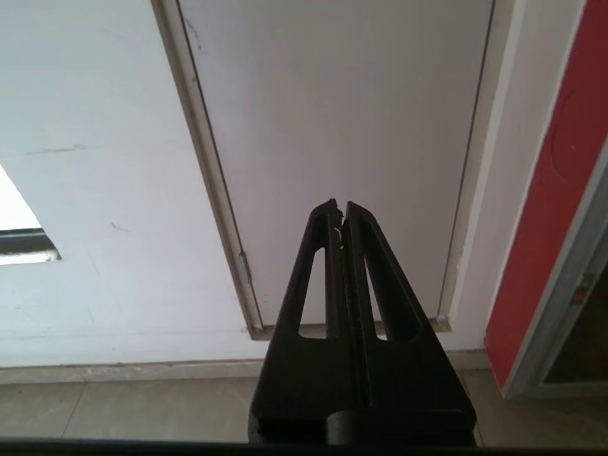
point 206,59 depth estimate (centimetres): 69.7
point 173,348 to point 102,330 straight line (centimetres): 19.7
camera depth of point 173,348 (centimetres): 118.0
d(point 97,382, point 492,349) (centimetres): 115.1
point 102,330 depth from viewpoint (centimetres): 113.9
